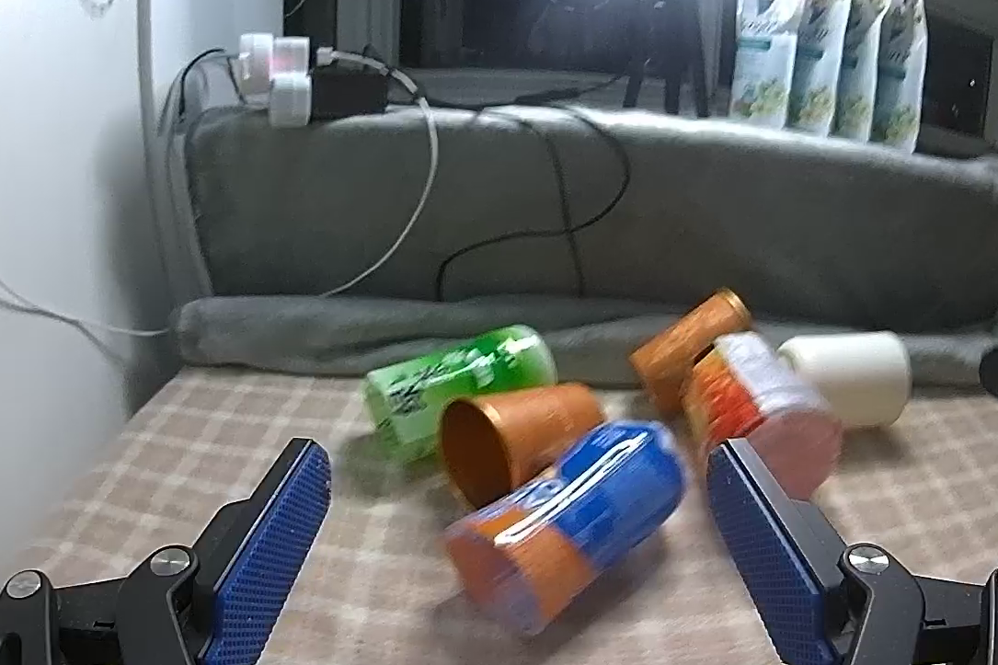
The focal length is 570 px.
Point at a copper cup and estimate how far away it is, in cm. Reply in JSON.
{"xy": [513, 436], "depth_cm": 28.6}
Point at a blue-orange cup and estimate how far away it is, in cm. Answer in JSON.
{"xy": [566, 536], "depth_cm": 22.9}
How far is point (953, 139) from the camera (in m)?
1.100
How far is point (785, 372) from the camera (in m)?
0.310
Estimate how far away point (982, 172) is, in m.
0.417
